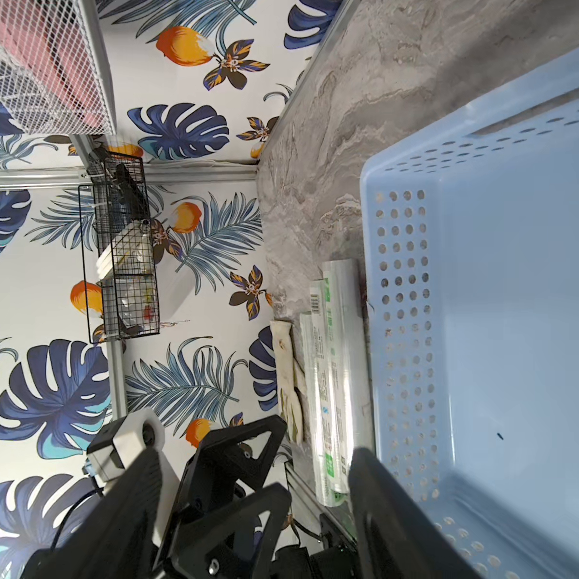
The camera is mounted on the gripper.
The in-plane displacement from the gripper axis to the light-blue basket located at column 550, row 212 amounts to 0.201 m to the right and 0.029 m up.
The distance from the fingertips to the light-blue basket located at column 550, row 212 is 0.260 m.
